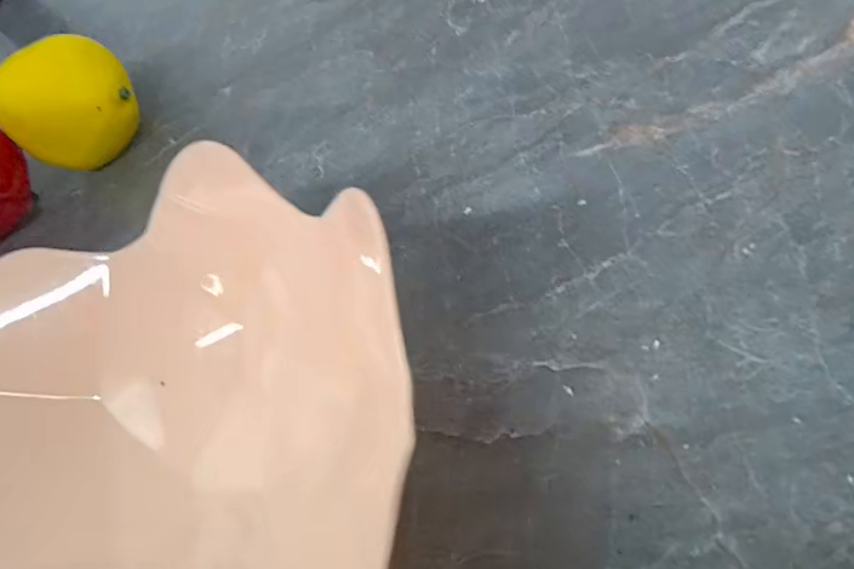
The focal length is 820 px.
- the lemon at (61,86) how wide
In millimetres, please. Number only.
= 75
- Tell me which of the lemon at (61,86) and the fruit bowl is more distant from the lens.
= lemon
